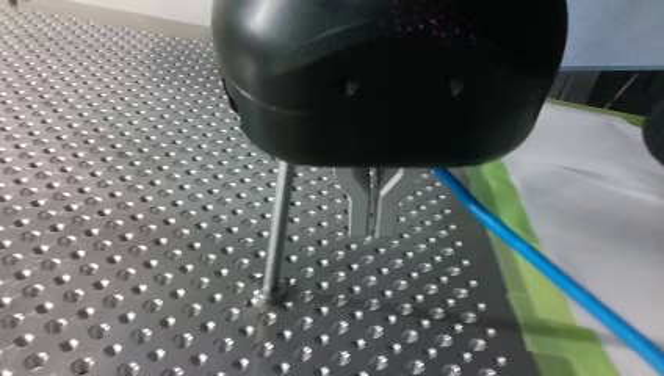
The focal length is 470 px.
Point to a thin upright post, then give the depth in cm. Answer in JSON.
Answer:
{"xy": [279, 227], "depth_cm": 24.3}

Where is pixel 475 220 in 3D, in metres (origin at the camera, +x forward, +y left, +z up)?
(0.379, -0.110, -0.014)

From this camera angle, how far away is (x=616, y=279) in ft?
1.189

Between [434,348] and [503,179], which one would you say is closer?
[434,348]

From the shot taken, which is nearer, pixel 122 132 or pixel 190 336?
pixel 190 336

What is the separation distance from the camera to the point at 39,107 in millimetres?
391

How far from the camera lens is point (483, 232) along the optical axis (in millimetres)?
368

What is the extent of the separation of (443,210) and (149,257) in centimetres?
22.4

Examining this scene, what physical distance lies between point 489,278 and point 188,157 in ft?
0.791

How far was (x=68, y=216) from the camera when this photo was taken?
294mm

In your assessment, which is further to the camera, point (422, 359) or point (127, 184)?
point (127, 184)

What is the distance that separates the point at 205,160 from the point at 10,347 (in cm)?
19.2

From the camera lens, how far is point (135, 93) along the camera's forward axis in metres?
0.441

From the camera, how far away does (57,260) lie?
10.46 inches

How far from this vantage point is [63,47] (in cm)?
49.4

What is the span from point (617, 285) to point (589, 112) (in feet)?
1.339

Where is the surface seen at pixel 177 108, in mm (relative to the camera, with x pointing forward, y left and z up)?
(435, 145, 86)

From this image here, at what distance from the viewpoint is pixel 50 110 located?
0.390m
